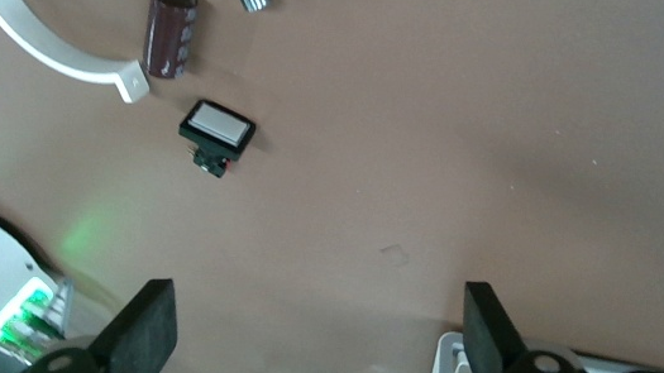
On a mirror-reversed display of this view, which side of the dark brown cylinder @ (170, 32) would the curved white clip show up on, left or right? Right.
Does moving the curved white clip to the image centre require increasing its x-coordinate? Yes.
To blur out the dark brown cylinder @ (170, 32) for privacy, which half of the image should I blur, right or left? Left.
